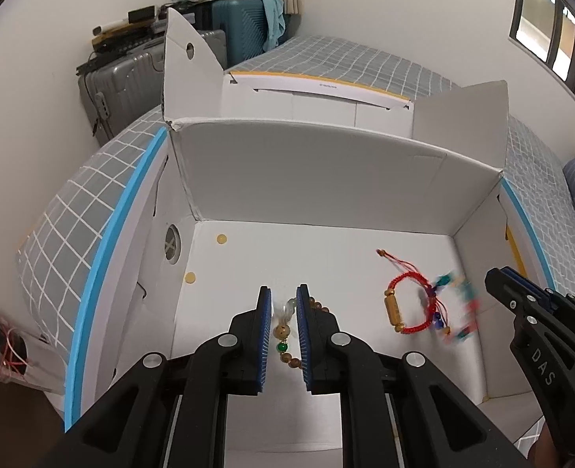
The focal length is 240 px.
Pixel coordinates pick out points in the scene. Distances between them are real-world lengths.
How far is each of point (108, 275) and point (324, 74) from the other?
0.785 metres

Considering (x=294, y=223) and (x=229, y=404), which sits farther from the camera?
(x=294, y=223)

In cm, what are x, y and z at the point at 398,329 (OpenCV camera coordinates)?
(10.6, 9.0, 20.1)

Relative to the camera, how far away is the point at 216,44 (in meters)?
0.582

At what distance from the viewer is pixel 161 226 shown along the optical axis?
167mm

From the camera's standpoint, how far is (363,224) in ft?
0.859

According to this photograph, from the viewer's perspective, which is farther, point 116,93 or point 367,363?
point 116,93

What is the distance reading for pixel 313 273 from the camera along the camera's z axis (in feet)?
0.756

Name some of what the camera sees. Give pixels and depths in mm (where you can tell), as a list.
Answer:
- blurred multicoloured bead bracelet (458, 313)
- red cord bracelet (406, 306)
- open white cardboard box (324, 183): 214 mm

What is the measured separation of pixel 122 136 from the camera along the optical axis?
0.347 meters

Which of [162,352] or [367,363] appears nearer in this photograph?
[367,363]

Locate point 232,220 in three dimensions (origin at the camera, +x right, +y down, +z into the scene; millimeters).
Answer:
(-59, -15, 255)

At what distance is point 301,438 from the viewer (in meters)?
0.143

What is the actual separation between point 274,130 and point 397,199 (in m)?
0.141

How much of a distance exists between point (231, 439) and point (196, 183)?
225mm

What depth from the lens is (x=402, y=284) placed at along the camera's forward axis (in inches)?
9.08

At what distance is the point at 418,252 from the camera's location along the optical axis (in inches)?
10.11

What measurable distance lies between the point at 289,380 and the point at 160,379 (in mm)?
145
